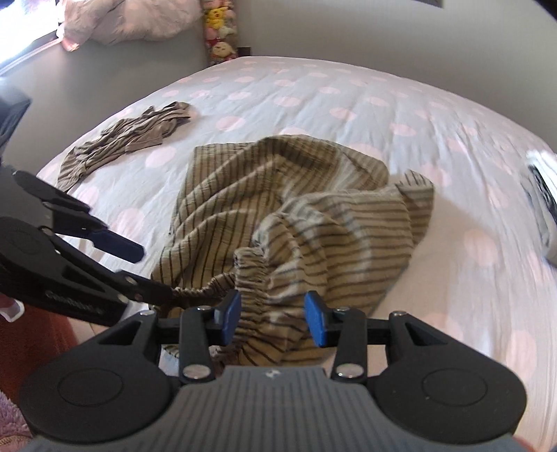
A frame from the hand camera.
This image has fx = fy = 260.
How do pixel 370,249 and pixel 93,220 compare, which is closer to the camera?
pixel 93,220
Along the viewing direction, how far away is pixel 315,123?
0.544 m
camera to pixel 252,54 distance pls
1.913 m
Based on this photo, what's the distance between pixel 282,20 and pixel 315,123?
1.785 m
